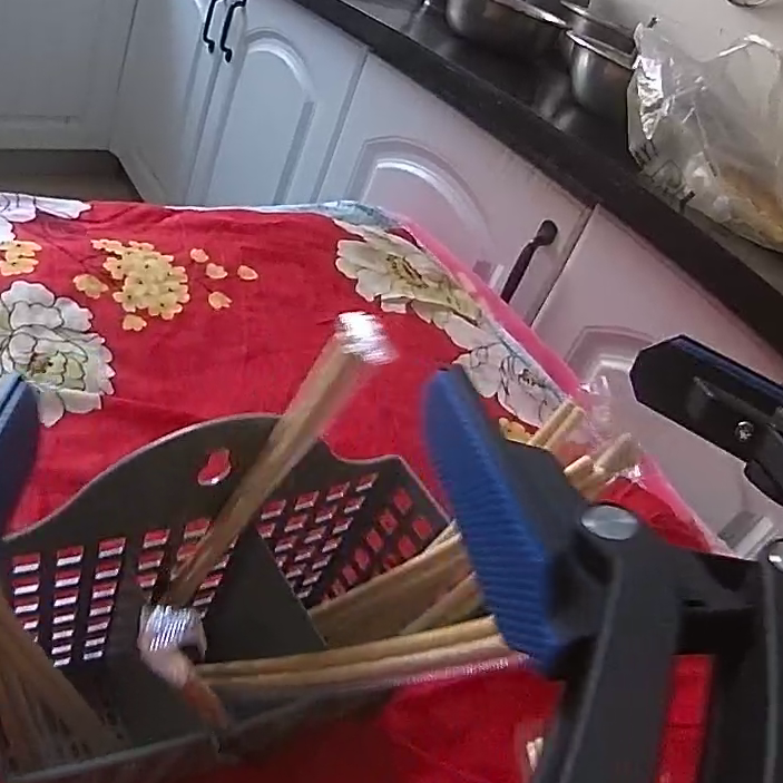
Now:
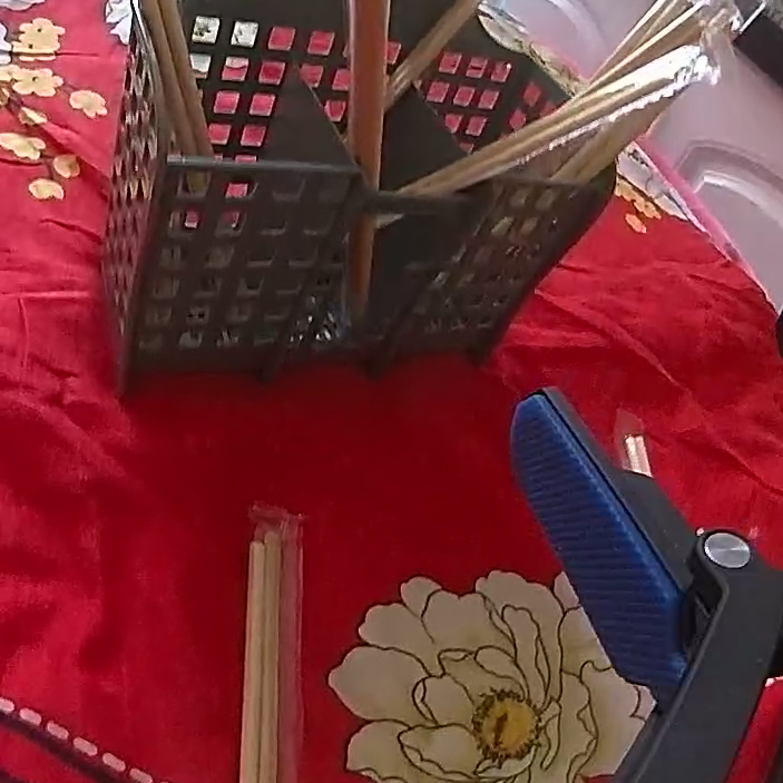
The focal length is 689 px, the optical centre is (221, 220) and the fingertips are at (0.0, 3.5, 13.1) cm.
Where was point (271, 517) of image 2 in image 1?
out of view
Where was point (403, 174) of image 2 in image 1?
[245, 645]
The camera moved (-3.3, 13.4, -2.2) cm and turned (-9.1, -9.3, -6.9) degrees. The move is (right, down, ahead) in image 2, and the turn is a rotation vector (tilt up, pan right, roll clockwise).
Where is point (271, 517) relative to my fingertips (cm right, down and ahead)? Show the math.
In image 1: out of view, so can't triangulate
Estimated depth ≈ 21.6 cm
Right of the camera ≈ 1.7 cm
Down from the camera ≈ 10.0 cm
Offset = (right, down, depth) − fingertips = (1.7, 10.0, 21.6) − (0.0, 3.5, 13.1) = (1.7, 6.5, 8.5) cm
Is that point where the fingertips would close? no
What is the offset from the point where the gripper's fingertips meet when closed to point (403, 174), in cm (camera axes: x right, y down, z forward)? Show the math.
In image 1: (245, 645)
Lens distortion: too large to triangulate
Estimated depth ≈ 25.4 cm
Right of the camera ≈ 6.9 cm
Down from the camera ≈ -1.8 cm
Offset = (right, down, depth) − fingertips = (6.9, -1.8, 25.4) − (0.0, 3.5, 13.1) = (6.9, -5.3, 12.3) cm
Is that point where the fingertips would close? no
